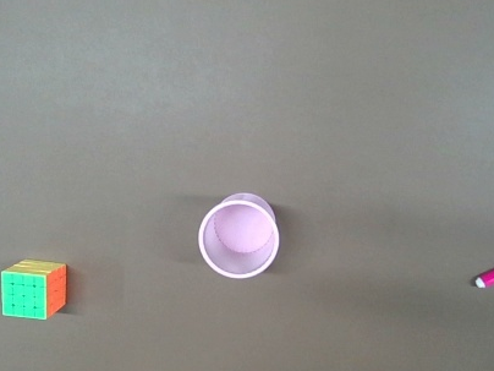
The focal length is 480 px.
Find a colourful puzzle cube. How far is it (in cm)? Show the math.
Position in the image: (31, 284)
Opposite edges: (34, 261), (34, 318)
Size in the image = 318 - 261 = 57 px
True size ≈ 7.6 cm
Distance from the camera = focal length × true size / size in the image = 480 × 7.6 / 57 = 64.0 cm
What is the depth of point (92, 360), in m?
0.68
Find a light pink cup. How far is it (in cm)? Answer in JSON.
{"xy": [237, 230], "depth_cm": 61.9}
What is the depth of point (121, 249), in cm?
64.0
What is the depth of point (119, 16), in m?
0.58
